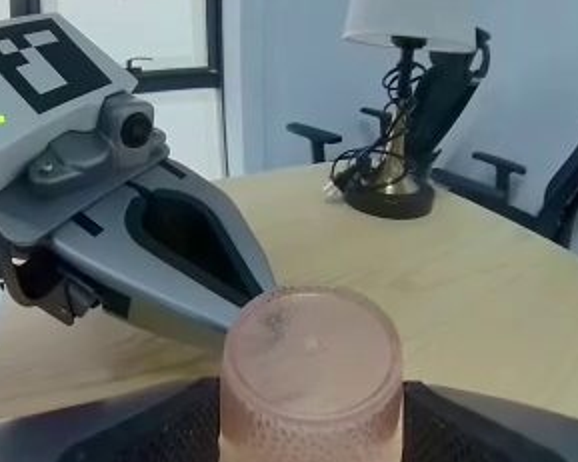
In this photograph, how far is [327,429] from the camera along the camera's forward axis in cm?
6.9

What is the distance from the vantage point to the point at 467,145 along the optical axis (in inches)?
51.55

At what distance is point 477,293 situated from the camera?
24.6 cm

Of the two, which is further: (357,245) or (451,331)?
(357,245)

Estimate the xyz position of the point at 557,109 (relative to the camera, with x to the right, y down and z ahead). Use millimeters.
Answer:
(1046, -492, 897)

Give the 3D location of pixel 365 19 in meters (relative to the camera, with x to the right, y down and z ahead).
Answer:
(0.079, -0.230, 0.284)

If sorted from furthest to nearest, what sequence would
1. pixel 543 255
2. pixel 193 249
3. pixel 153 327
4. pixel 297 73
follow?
pixel 297 73 > pixel 543 255 > pixel 193 249 > pixel 153 327

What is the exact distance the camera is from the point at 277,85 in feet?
4.29

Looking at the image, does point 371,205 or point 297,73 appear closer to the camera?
point 371,205

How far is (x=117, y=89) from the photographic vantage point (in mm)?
134

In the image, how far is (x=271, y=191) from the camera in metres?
0.45

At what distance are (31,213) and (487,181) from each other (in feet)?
5.12

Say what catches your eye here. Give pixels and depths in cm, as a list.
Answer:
- cup (311,397): 7.5 cm

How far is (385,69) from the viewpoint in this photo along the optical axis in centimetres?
147.3

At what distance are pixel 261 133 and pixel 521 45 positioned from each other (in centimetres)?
120.8

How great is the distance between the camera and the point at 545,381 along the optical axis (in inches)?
6.24

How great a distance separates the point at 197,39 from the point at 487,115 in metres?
1.41

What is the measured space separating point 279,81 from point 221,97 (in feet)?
1.08
